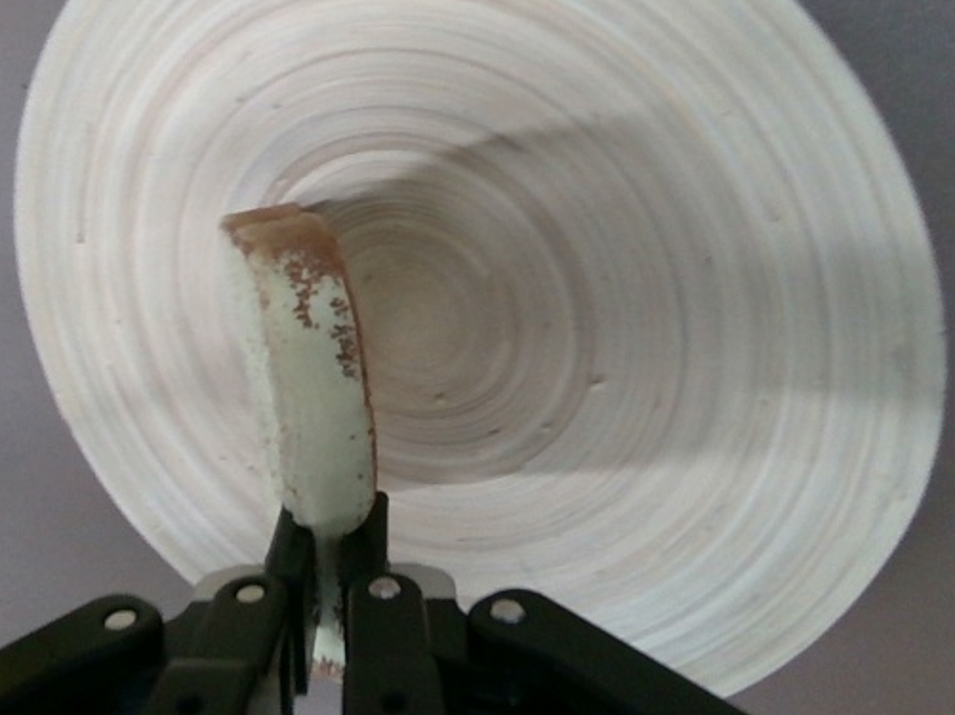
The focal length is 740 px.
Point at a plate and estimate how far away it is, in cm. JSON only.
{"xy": [629, 183], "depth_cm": 21.0}
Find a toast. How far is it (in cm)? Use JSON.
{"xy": [311, 376], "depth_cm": 13.3}
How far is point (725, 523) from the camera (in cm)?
22.2
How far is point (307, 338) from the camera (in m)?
0.132
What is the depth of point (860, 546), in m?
0.198
